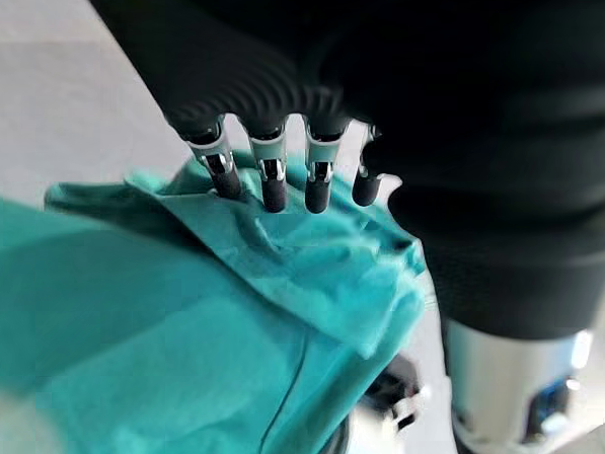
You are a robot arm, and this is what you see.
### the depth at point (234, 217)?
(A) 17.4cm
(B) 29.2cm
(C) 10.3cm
A

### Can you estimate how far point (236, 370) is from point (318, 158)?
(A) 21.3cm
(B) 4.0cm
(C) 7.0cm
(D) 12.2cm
D

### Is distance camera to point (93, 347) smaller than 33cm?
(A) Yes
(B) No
A

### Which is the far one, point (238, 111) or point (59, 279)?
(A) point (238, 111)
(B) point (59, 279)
B

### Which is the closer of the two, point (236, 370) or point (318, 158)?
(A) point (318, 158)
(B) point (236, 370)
A

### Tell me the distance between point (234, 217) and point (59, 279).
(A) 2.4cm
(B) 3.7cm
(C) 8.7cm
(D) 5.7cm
C

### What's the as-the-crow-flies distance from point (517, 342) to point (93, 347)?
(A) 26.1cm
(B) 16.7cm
B

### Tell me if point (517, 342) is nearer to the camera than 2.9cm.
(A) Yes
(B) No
B

